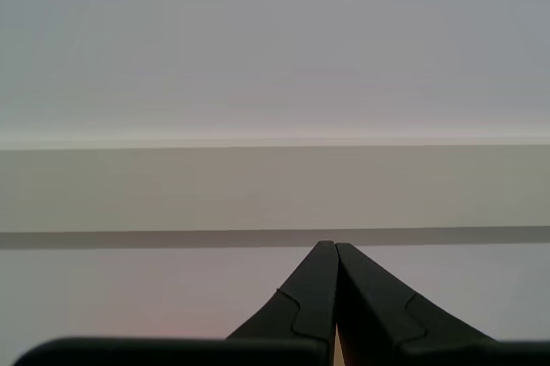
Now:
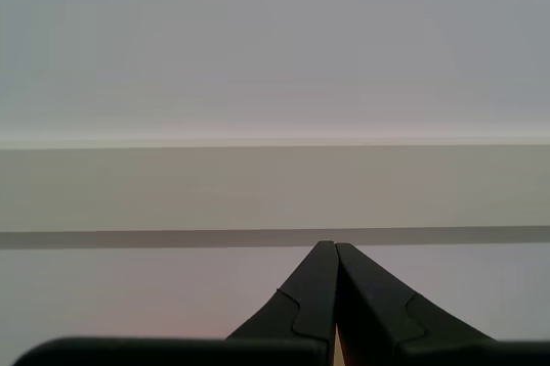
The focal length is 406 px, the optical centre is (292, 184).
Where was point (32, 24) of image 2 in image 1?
out of view
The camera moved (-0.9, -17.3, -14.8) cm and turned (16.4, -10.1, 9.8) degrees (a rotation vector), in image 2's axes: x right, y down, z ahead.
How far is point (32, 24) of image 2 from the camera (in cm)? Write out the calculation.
Same point in image 1: out of view, so can't triangulate
Estimated depth: about 26.0 cm
